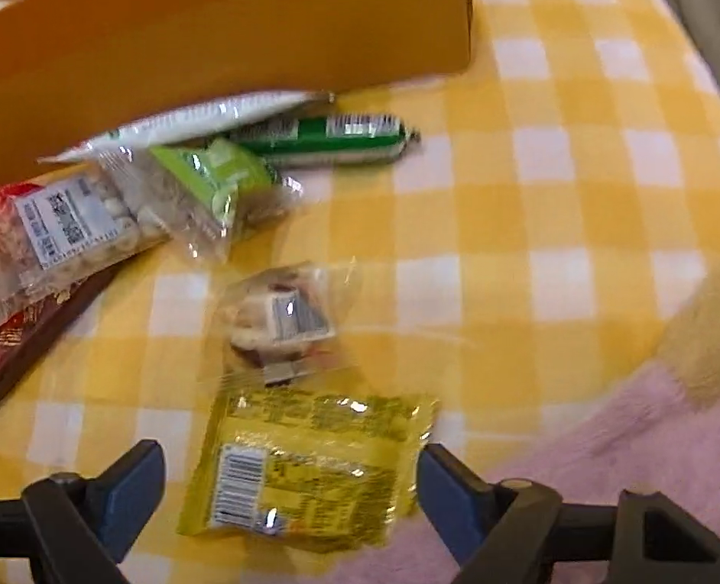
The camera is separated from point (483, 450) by 0.206 m.
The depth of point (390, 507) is 0.194 m.
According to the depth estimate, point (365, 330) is 0.231 m from the camera.
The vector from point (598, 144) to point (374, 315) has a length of 0.133 m.
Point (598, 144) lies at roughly 0.246 m from the camera.
